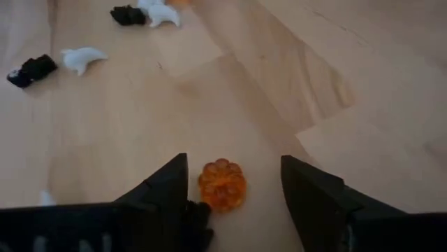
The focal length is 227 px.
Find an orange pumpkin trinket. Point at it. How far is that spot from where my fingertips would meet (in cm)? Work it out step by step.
Where the fingertips would meet: at (246, 167), depth ≈ 11.0 cm
Orange pumpkin trinket: at (222, 185), depth ≈ 10.6 cm
Ahead = object depth - fingertip depth = 10.6 - 11.0 = -0.4 cm
Right of the fingertips ≈ -1.1 cm
Down from the fingertips ≈ 0.8 cm
Straight-line distance = √(ahead² + right² + down²) = √((-0.4)² + (-1.1)² + 0.8²) = 1.4 cm
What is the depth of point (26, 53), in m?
0.214
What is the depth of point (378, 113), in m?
0.120
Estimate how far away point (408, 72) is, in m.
0.130
